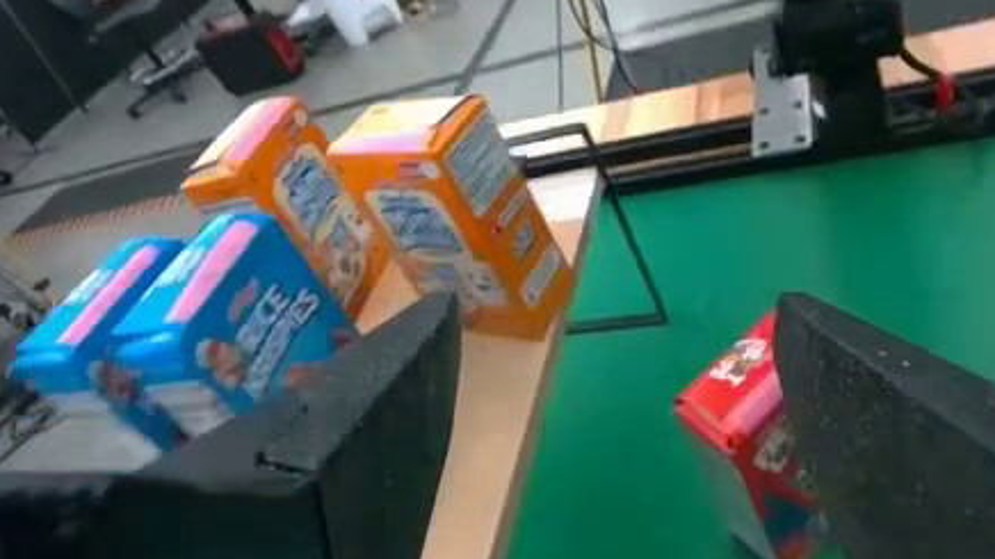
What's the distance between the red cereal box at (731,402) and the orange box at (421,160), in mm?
Close to 173 mm.
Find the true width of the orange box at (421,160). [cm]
About 7 cm across.
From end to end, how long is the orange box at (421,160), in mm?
130 mm, roughly.
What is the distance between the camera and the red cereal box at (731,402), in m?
Approximately 0.33 m.
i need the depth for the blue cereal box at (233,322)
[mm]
I'd estimate 293 mm.
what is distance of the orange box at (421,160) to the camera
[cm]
The camera is 32 cm from the orange box at (421,160).
